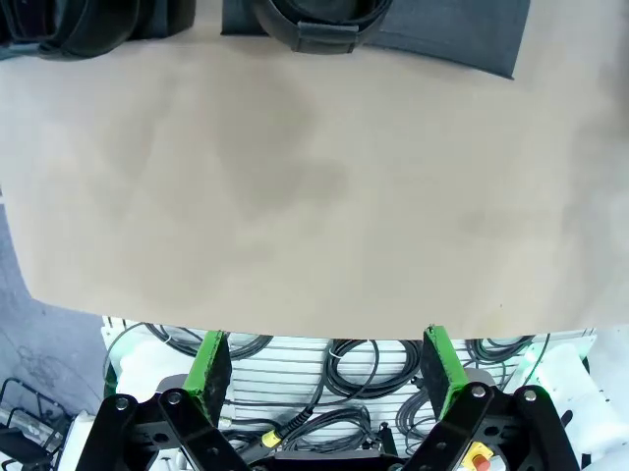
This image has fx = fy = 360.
Q1. Say the depth of the spot at 365,150. Give it in millimetres. Return JSON.
A1. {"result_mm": 302}

Q2. Please report the distance between the lens and the spot at 302,422. Give it in millimetres. Return JSON.
A2. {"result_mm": 616}

Q3. Give me the depth of the spot at 108,249. Give it in millimetres. Return JSON.
A3. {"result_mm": 330}

Q4. Depth estimate for the spot at 83,308, please. Give it in millimetres. Return JSON.
A4. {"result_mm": 362}

Q5. Along the viewing direction, how far away is the spot at 469,253? Give it in millimetres. Return JSON.
A5. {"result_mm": 352}

Q6. What's nearer the camera in this picture, the spot at 60,164 or the spot at 80,287? Return JSON.
A6. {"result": "spot at 60,164"}

Q7. What distance is there between the spot at 469,253 and the spot at 83,308? Give it in millimetres. Return JSON.
A7. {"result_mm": 450}

